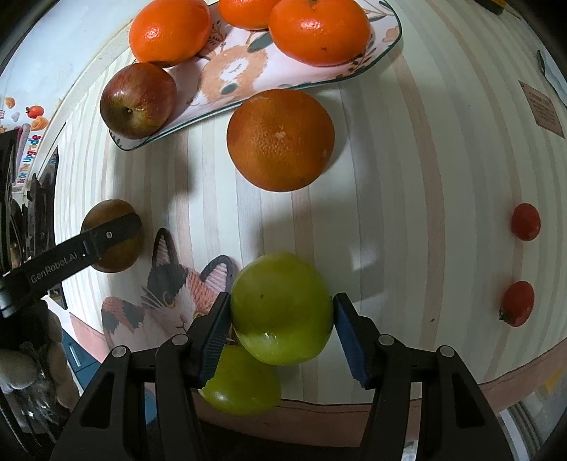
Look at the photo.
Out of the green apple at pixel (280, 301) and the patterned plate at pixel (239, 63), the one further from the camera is the patterned plate.
